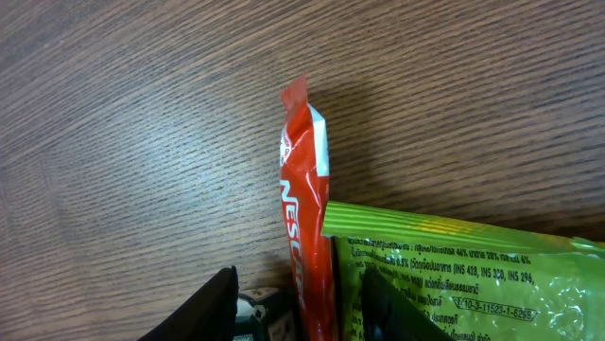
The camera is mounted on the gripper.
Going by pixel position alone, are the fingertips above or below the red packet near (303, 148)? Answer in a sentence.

The fingertips appear below the red packet near (303, 148) in the camera image.

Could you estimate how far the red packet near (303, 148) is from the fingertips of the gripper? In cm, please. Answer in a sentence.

The red packet near (303, 148) is located 4.1 cm from the end effector's fingertips.

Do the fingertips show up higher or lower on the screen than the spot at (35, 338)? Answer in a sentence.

In the picture, the fingertips appear higher than the spot at (35, 338).

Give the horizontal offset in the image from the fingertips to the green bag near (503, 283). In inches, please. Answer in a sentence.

To line the gripper up with the green bag near (503, 283), it needs to move 2.1 in to the right.

